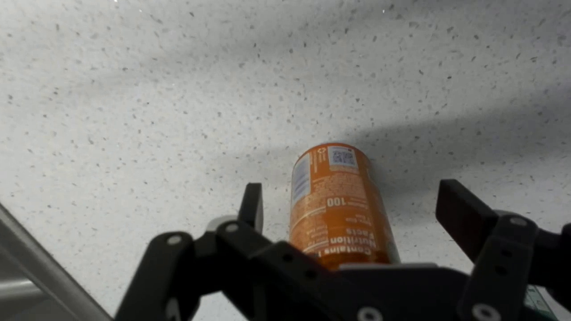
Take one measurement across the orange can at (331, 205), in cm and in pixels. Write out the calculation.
True size ~ 5.1 cm
Endpoints: (290, 210), (381, 201)
Size in pixels = sqrt((381 - 290)**2 + (210 - 201)**2) = 91 px
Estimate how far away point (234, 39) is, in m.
0.185
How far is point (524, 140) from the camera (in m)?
0.215
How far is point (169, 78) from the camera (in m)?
0.198
